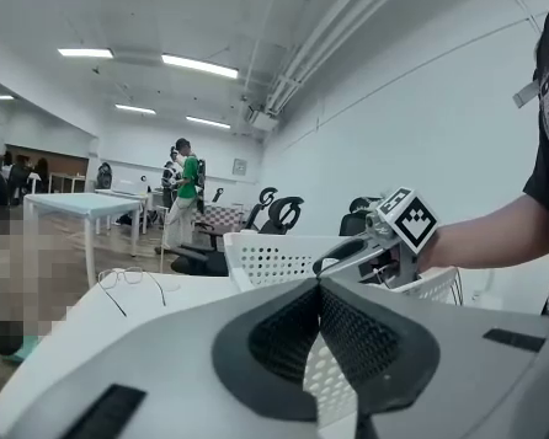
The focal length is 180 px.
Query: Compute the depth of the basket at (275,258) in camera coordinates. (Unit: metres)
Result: roughly 0.39 m
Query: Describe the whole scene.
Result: This is a large white room with strip lights on the ceiling, tables, and dark office chairs. In front, a pair of glasses lies on a white table near white baskets with holes, and an arm reaches in beside a device carrying a black-and-white marker cube. People are standing farther back, including one in a green top.
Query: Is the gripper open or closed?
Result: The gripper looks closed, with its two fingertips meeting at the far end.
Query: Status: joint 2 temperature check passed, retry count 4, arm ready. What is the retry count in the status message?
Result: The retry count is 4.
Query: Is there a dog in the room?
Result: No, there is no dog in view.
